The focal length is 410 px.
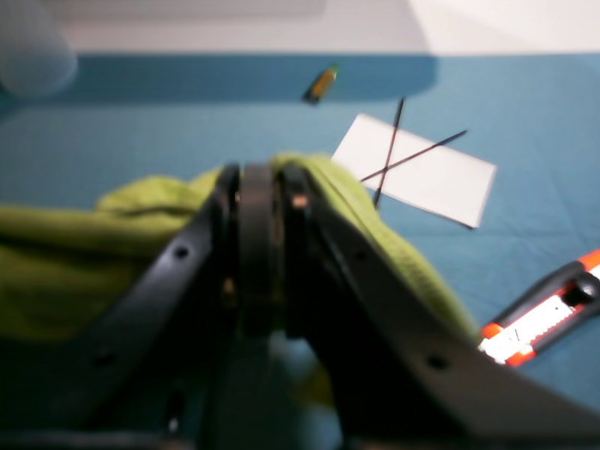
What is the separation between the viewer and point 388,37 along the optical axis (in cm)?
49.1

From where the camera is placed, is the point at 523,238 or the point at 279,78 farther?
the point at 279,78

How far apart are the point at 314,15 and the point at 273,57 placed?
97 millimetres

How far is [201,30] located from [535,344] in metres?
0.458

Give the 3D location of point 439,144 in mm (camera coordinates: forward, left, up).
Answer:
(410, -135, 80)

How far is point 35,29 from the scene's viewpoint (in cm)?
37.2

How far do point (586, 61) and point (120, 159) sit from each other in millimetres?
535

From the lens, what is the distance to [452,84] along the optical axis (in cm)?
45.8

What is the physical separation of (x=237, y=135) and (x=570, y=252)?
309 millimetres

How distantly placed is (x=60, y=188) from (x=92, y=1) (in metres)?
0.280

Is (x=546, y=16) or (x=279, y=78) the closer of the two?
(x=279, y=78)

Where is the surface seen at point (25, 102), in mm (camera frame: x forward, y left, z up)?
(398, 284, 126)

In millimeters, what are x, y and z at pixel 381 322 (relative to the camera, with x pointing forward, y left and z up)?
(65, -12, -15)

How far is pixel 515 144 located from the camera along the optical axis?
1.379 ft

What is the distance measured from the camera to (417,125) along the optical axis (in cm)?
42.1

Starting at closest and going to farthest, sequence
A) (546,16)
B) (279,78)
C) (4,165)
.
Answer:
(4,165), (279,78), (546,16)

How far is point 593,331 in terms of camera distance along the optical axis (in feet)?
1.080

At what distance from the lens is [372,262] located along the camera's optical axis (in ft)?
0.261

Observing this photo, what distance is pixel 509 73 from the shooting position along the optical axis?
0.475 metres

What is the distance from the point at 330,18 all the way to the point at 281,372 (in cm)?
42.4

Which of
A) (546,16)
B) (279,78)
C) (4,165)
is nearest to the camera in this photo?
(4,165)

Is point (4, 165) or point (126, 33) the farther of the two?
point (126, 33)

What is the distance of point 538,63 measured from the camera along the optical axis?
48.7cm
